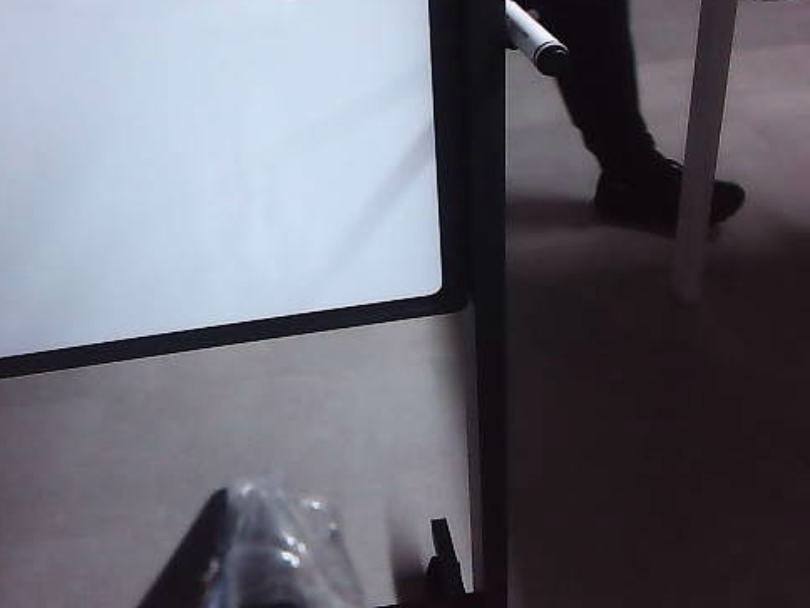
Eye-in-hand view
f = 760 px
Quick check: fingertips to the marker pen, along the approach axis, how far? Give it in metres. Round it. 0.30 meters.
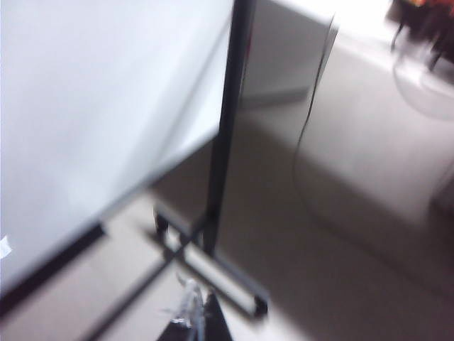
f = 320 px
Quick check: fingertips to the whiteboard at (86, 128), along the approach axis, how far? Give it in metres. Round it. 0.31 meters.
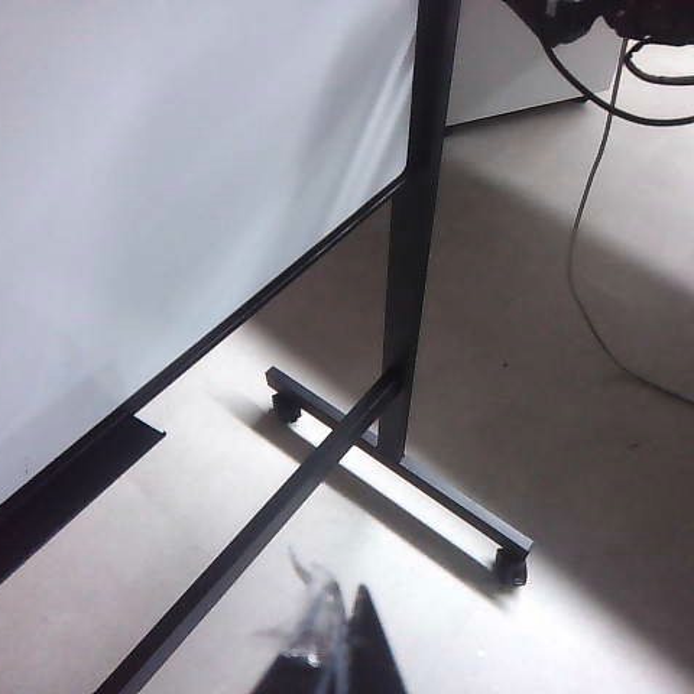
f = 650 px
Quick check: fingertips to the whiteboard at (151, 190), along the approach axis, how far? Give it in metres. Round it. 0.28 meters.
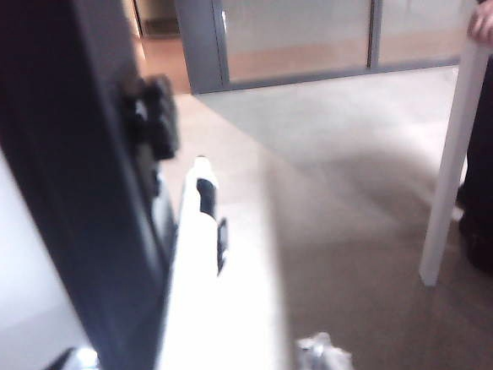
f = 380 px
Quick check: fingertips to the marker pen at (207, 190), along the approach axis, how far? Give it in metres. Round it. 0.08 meters.
